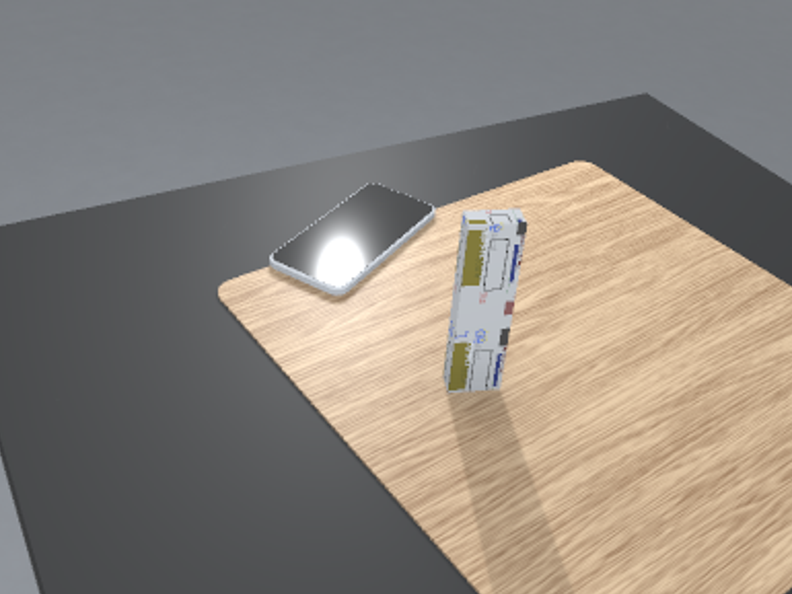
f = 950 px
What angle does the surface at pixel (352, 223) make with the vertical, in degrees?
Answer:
Around 90°
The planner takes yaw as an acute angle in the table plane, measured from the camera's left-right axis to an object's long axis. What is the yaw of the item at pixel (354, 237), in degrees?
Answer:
Around 58°
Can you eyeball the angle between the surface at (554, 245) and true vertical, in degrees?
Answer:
Around 90°
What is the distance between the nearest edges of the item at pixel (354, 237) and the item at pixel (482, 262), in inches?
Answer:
Around 4.5 inches
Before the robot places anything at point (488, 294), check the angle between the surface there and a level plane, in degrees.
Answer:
Around 90°
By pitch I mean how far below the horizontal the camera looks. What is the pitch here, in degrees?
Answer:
Around 38°
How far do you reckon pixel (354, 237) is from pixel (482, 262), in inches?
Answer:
Around 8.4 inches
